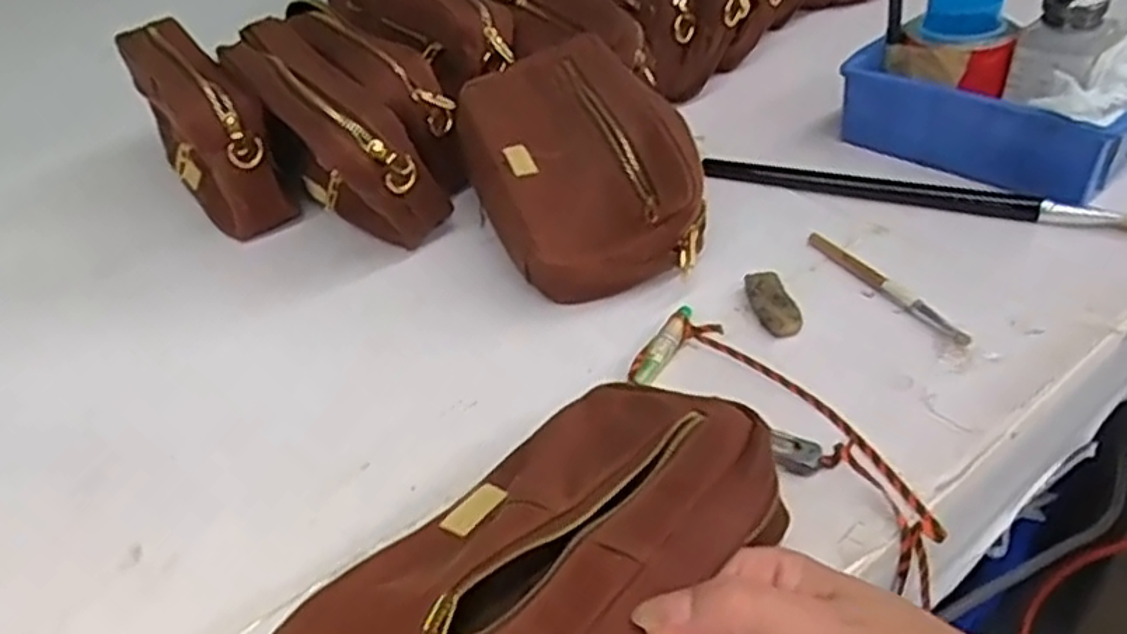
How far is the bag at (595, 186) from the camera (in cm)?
58.1
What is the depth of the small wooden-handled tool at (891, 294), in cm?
52.6
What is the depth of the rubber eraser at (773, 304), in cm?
51.9
